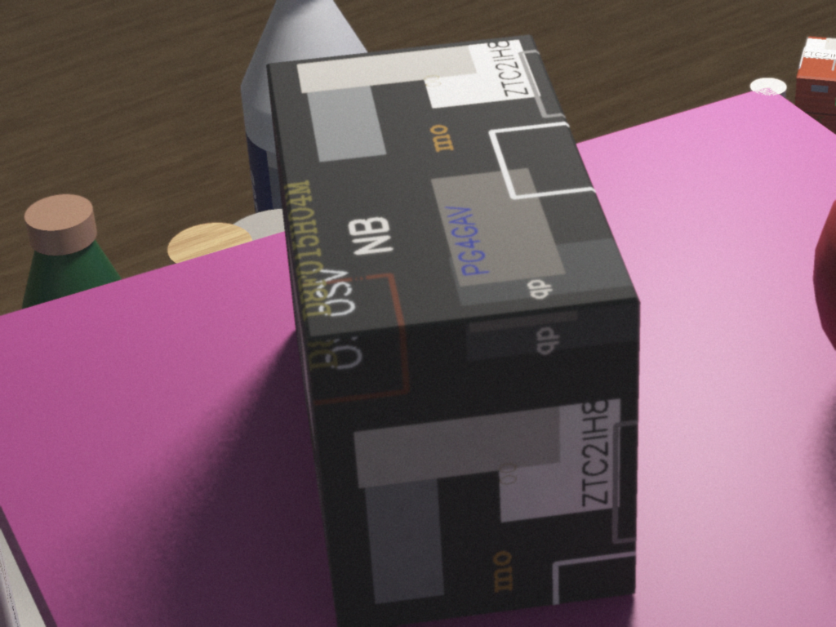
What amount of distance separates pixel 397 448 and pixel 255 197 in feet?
1.941

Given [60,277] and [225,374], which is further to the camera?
[60,277]

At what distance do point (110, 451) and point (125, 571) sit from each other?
4.3cm

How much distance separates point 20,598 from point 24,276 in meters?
1.561

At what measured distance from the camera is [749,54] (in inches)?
108.27

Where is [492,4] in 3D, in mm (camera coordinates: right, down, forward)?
(115, -475, 2926)

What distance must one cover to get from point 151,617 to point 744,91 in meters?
2.342

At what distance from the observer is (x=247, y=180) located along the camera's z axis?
99.84 inches

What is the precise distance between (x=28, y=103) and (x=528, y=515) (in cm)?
245.4

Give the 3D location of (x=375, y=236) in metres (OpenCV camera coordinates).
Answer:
(-0.009, -0.015, 0.382)

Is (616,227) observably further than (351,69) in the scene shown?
Yes

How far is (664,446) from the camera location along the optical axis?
0.444 meters

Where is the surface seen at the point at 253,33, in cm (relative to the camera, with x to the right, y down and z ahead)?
(-24.9, -42.4, 288.8)

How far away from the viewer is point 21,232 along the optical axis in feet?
8.066

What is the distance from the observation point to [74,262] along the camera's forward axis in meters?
0.843

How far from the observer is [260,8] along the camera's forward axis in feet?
9.704

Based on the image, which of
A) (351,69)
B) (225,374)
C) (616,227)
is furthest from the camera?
(616,227)

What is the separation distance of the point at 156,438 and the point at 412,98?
0.339ft

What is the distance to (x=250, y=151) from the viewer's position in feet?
3.077

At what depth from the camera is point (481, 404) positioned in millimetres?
369

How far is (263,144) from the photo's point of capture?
0.922 metres

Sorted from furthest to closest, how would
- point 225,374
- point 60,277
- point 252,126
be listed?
point 252,126 → point 60,277 → point 225,374

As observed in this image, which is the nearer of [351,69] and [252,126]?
[351,69]
